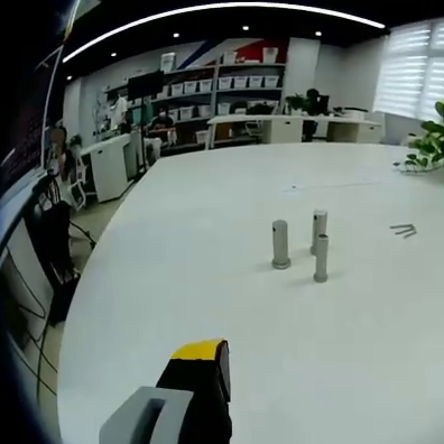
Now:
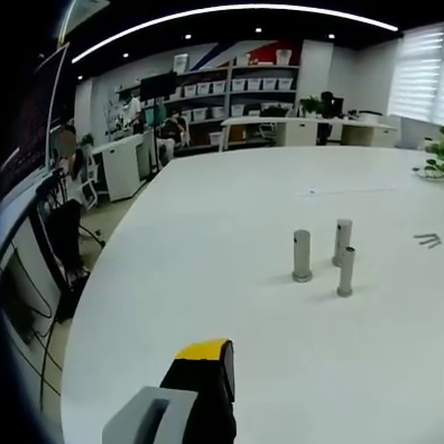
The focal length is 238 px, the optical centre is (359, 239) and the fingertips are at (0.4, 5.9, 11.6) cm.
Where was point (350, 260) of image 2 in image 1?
[324, 246]
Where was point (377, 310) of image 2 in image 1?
[351, 294]
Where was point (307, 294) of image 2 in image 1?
[286, 280]
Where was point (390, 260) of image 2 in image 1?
[366, 249]
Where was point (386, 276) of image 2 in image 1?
[361, 264]
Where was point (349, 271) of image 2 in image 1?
[323, 258]
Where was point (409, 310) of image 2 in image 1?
[383, 295]
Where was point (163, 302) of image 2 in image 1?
[153, 294]
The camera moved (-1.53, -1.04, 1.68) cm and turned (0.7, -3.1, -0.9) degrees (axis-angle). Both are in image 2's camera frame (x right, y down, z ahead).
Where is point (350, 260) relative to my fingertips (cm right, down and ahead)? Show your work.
Same point in image 1: (324, 246)
Lens distortion: small
Without the rotation = (324, 246) rotated by (-0.7, 3.1, 0.9) degrees = (337, 248)
Disparity in x = 337 − 350 = -13 px
Pixels from centre = 337 − 359 = -22 px
Depth = (focal length × move right − pixels from centre × move ahead) / disparity = (238 × (-1.53) − (-22) × 1.68) / (-13) = (-364.14 − (-36.96)) / (-13) = -327.18 / (-13) = 25.2 cm
Right of the camera = (x − centre x) × depth / focal length = (350 − 359) × 25.2 / 238 = -1.0 cm
Down from the camera = (y − centre y) × depth / focal length = (260 − 239) × 25.2 / 238 = 2.2 cm
Offset = (right, down, depth) − fingertips = (-1.0, 2.2, 25.2) − (0.4, 5.9, 11.6) = (-1.4, -3.7, 13.6) cm
Is that point where the fingertips would close? no
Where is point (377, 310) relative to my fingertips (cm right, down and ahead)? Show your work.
Same point in image 1: (351, 294)
Lens distortion: small
Without the rotation = (351, 294) rotated by (-0.7, 3.1, 0.9) degrees = (363, 297)
Disparity in x = 363 − 377 = -14 px
Pixels from centre = 363 − 359 = 4 px
Depth = (focal length × move right − pixels from centre × move ahead) / disparity = (238 × (-1.53) − 4 × 1.68) / (-14) = (-364.14 − 6.72) / (-14) = -370.86 / (-14) = 26.5 cm
Right of the camera ≈ 2.1 cm
Down from the camera ≈ 8.1 cm
Offset = (right, down, depth) − fingertips = (2.1, 8.1, 26.5) − (0.4, 5.9, 11.6) = (1.7, 2.2, 14.9) cm
Is that point where the fingertips would close? no
